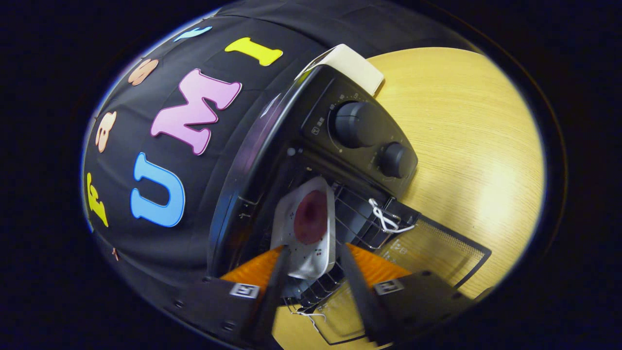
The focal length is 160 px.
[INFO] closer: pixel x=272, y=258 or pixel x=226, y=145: pixel x=272, y=258
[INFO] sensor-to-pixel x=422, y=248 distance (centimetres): 15
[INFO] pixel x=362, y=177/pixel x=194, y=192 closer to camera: pixel x=362, y=177
